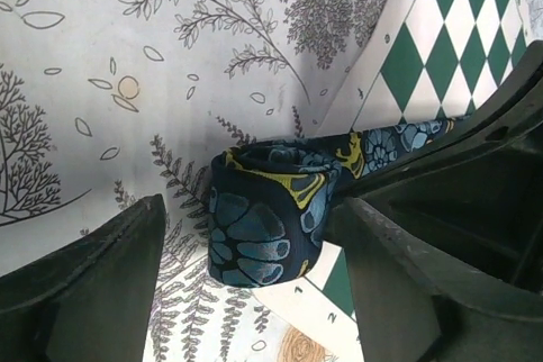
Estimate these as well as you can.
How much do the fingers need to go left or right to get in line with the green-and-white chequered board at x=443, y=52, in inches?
right 4.7 in
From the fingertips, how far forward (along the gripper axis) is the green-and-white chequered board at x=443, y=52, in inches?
6.5 in
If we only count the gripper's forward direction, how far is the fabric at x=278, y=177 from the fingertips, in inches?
0.3 in
